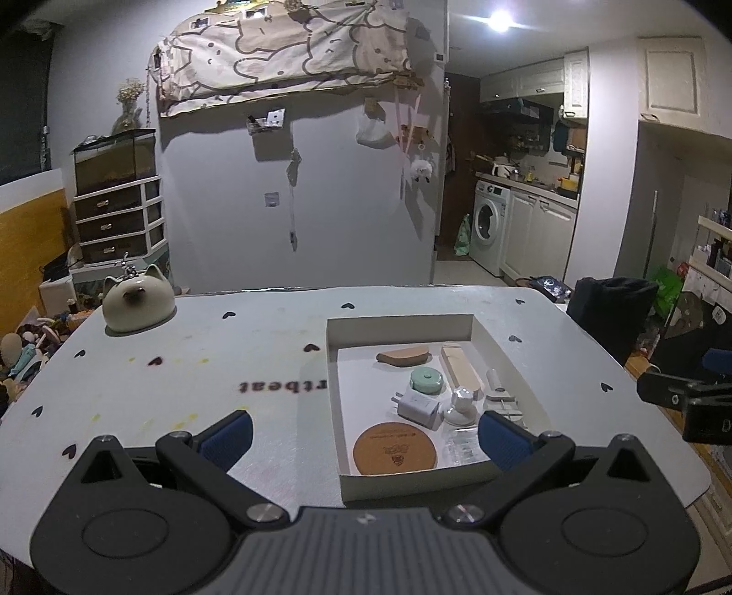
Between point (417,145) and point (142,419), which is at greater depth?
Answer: point (417,145)
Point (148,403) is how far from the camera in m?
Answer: 0.441 m
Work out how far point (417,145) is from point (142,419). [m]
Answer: 1.242 m
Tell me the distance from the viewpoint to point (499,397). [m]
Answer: 0.453 m
